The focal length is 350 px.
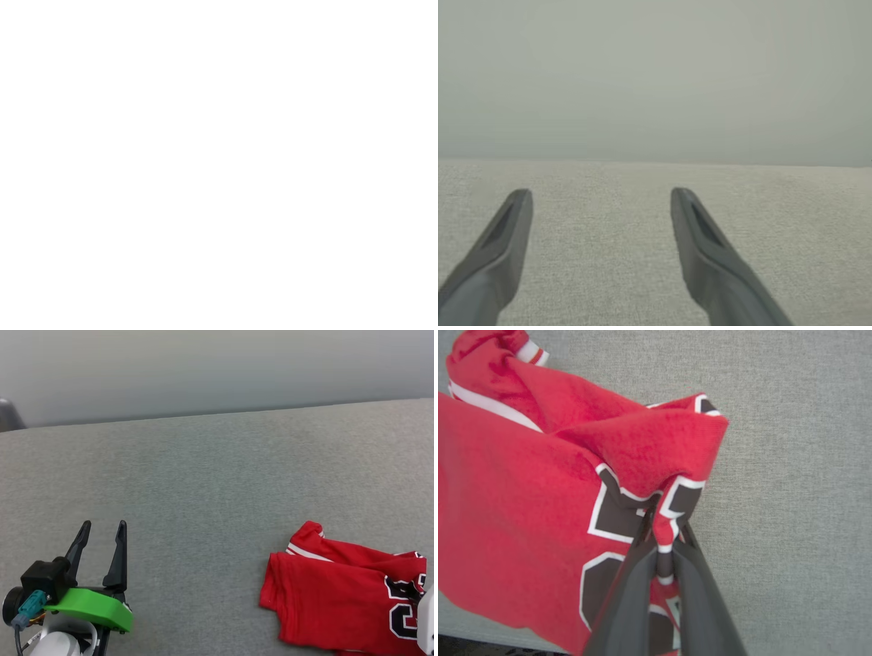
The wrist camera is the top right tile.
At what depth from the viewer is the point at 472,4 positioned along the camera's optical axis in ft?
1.596

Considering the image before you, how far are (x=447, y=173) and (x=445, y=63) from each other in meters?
0.267

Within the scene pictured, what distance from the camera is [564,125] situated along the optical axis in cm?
62.9

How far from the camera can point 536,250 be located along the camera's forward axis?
0.272m

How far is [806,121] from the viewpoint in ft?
2.544

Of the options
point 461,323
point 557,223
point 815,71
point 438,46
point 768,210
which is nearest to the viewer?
point 461,323

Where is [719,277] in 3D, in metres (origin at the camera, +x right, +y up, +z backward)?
(0.014, -0.025, -0.079)

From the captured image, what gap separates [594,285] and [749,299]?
20.6 centimetres

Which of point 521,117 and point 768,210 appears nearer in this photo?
point 768,210

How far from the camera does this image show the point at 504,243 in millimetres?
76

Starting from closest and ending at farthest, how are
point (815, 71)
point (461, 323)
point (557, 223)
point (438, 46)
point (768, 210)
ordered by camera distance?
point (461, 323) → point (557, 223) → point (768, 210) → point (438, 46) → point (815, 71)

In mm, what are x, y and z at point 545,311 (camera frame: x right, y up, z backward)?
(-75, -102, -228)

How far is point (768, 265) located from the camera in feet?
1.067

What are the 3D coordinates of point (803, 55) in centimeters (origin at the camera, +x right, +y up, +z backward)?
(26.0, 19.1, -69.3)

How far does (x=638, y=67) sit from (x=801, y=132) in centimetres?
38.1

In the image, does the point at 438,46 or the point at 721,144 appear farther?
the point at 721,144

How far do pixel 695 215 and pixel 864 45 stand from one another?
0.754m

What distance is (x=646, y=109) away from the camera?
0.659 metres

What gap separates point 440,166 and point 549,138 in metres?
0.285

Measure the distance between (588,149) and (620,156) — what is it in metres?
0.066

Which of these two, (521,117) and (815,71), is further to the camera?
(815,71)

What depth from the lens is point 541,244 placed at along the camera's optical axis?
279 mm

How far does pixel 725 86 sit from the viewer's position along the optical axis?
68.0 centimetres
